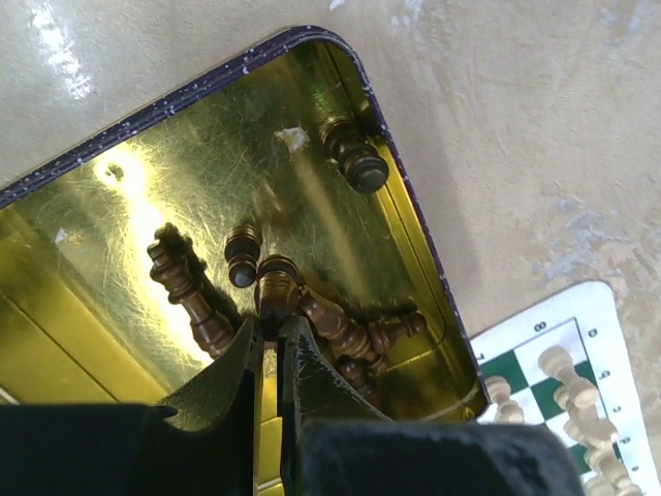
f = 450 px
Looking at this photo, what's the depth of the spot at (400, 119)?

18.4 centimetres.

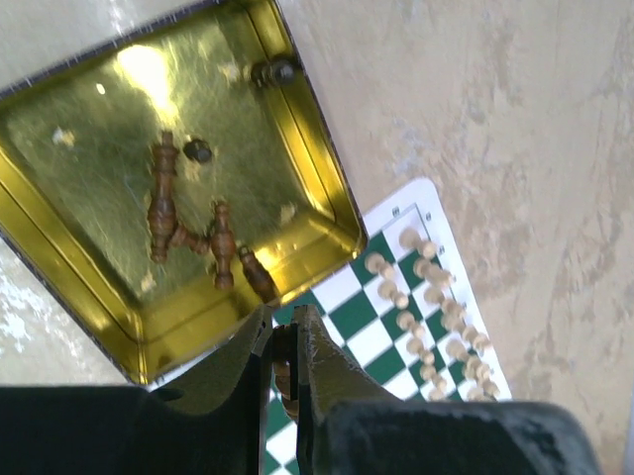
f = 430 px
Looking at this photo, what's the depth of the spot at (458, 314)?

40.9 centimetres.

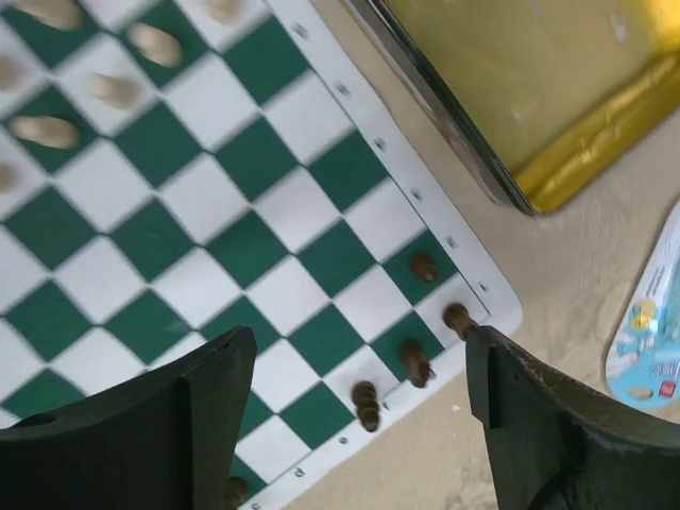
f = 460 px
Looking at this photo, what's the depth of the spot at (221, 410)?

11.9 centimetres.

